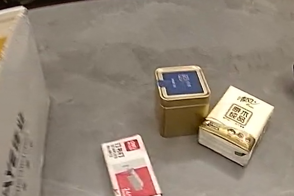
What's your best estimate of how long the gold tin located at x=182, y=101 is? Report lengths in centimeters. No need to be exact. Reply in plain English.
The longest measurement of the gold tin located at x=182, y=101 is around 7 centimeters.
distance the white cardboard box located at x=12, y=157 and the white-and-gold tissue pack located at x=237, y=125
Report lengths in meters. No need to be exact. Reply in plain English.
Taking depth into account, the white cardboard box located at x=12, y=157 and the white-and-gold tissue pack located at x=237, y=125 are 0.20 meters apart.
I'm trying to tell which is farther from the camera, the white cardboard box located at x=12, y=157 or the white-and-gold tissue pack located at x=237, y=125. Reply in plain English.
Checking the white cardboard box located at x=12, y=157 against the white-and-gold tissue pack located at x=237, y=125, the farther from the camera turns out to be the white-and-gold tissue pack.
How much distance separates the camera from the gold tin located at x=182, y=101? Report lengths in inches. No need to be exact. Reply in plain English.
Looking through the camera, the gold tin located at x=182, y=101 is about 11 inches away.
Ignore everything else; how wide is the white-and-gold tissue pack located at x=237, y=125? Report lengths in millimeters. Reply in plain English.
A grasp on the white-and-gold tissue pack located at x=237, y=125 requires a jaw opening of about 54 millimeters.
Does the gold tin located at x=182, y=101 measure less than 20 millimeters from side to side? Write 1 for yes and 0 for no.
0
